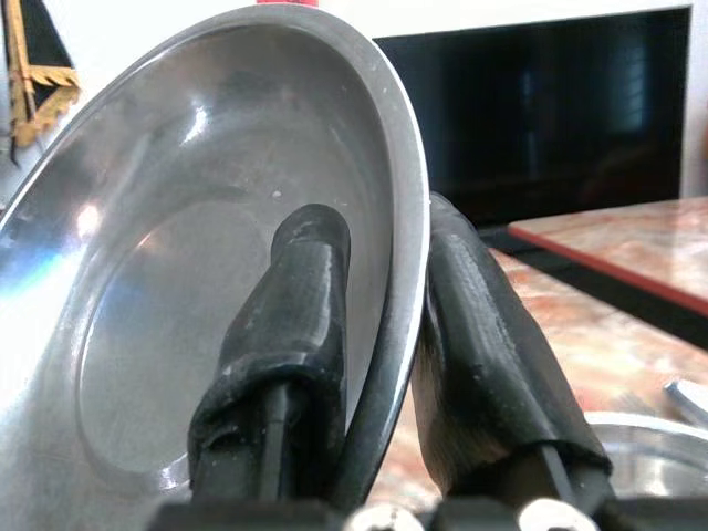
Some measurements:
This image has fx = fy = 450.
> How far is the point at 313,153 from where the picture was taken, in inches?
5.2
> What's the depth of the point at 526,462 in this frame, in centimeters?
6.3
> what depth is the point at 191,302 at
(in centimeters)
14.2
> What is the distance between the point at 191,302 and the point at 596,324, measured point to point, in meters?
0.454
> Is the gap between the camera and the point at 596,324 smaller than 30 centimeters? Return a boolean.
false
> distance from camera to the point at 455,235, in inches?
2.8
